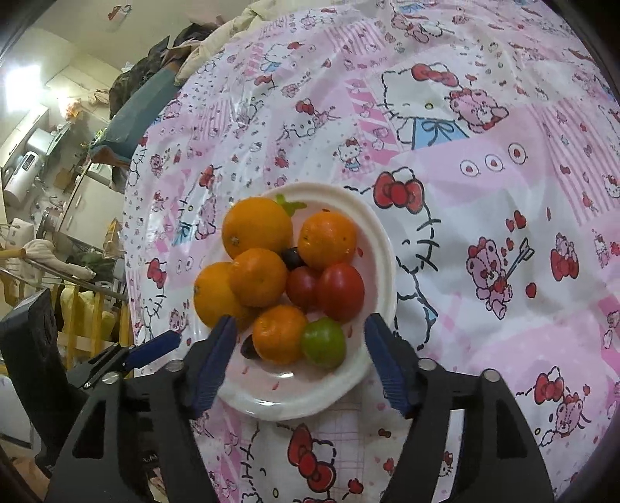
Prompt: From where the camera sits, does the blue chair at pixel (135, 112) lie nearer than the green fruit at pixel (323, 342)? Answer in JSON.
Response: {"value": false}

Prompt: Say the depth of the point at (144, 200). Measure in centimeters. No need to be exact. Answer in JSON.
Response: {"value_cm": 41}

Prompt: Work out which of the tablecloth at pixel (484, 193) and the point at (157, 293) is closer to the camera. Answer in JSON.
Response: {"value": "tablecloth at pixel (484, 193)"}

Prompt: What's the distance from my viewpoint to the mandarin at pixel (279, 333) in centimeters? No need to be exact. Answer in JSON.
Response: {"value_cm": 16}

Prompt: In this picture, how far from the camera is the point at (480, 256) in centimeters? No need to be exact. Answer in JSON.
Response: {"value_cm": 12}

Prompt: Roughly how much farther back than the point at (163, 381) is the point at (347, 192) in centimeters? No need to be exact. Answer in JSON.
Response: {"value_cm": 11}

